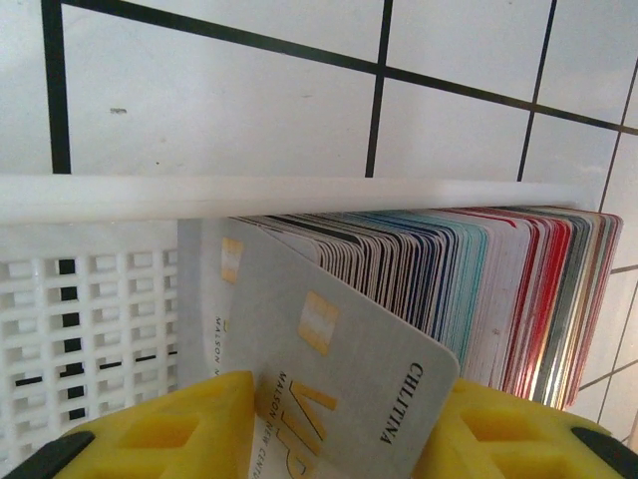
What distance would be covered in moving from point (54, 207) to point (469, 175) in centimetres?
16.5

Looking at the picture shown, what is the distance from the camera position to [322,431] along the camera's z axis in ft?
0.248

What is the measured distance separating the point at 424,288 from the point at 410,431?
41mm

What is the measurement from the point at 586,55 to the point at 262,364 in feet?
0.771

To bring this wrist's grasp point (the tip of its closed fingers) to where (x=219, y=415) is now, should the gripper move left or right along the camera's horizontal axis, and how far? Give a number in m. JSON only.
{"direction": "left", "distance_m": 0.020}

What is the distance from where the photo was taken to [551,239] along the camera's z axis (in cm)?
12.6

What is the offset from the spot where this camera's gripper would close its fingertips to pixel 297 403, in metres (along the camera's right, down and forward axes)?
(-0.006, -0.002, -0.013)

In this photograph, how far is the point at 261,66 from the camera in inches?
4.72

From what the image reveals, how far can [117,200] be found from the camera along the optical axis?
0.229ft

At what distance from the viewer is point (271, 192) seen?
3.37 inches

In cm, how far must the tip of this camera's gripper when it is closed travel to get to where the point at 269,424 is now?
1.5

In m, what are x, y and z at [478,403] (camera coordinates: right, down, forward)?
(0.029, 0.029, 0.071)

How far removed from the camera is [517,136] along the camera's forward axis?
0.194m

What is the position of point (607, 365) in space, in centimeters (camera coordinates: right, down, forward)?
(25.0, 10.5, 33.7)

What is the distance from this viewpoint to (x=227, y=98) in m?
0.117

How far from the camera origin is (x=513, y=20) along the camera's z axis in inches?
6.81

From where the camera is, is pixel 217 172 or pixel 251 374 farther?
pixel 217 172

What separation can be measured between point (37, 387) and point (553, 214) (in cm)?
17.3

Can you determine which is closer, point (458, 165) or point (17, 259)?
point (17, 259)

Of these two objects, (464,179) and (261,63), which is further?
(464,179)

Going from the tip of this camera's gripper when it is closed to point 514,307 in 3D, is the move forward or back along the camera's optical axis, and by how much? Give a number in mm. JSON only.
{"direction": "forward", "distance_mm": 29}

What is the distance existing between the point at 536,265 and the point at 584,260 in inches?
1.29

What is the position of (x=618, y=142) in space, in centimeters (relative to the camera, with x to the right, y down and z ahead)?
(19.2, -6.5, 25.0)

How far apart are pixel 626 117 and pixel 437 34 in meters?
0.178

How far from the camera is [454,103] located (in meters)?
0.166

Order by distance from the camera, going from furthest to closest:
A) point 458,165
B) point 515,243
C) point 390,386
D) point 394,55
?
point 458,165 > point 394,55 > point 515,243 > point 390,386

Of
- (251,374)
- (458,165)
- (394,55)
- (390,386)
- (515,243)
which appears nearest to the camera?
(390,386)
